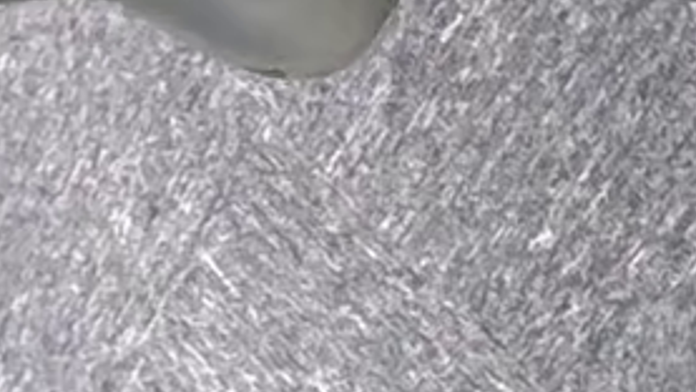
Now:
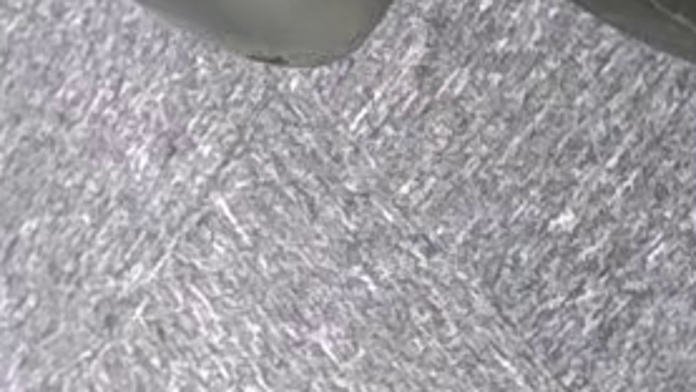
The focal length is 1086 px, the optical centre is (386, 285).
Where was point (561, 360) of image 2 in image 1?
[555, 376]
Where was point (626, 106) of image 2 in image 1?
[593, 120]
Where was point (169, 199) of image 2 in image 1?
[155, 260]
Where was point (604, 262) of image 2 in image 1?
[586, 275]
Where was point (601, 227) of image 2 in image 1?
[580, 241]
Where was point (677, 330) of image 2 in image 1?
[665, 334]
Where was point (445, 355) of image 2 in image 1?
[441, 384]
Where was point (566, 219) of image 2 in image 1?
[545, 238]
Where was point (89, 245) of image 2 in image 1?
[80, 313]
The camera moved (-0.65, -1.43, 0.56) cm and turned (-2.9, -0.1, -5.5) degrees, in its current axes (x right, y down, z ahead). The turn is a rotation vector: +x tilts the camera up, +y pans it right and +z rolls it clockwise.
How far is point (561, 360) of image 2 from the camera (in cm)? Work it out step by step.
Match in image 1: (555, 376)
Lens distortion: small
Without the rotation = (555, 376) rotated by (2.9, 0.1, 5.5) degrees = (550, 337)
Disparity in y = 337 - 360 = -23 px
Pixels from centre = 337 - 285 = 52 px
Depth = (focal length * move down - pixels from centre * move ahead) / disparity = (1086 * (-1.43) - 52 * 0.56) / (-23) = (-1552.98 - 29.12) / (-23) = -1582.1 / (-23) = 68.8 cm
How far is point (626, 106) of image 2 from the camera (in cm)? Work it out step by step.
Match in image 1: (593, 120)
Lens distortion: small
Without the rotation = (593, 120) rotated by (2.9, 0.1, 5.5) degrees = (614, 84)
Disparity in y = 84 - 106 = -22 px
Pixels from centre = 84 - 285 = -201 px
Depth = (focal length * move down - pixels from centre * move ahead) / disparity = (1086 * (-1.43) - (-201) * 0.56) / (-22) = (-1552.98 - (-112.56)) / (-22) = -1440.42 / (-22) = 65.5 cm
